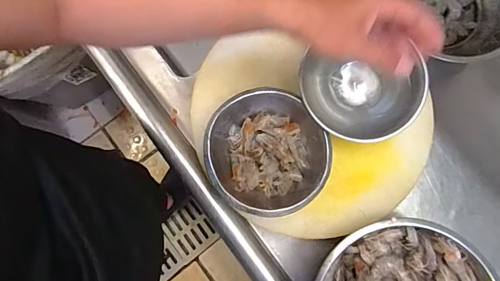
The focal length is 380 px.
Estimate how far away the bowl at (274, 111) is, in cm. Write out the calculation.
Edges: (267, 89), (267, 217)
Actual size: about 18.1 cm
Apparent size = 217 - 89 = 128 px
Depth = focal length * actual size / apparent size = 380 * 18.1 / 128 = 53.7 cm
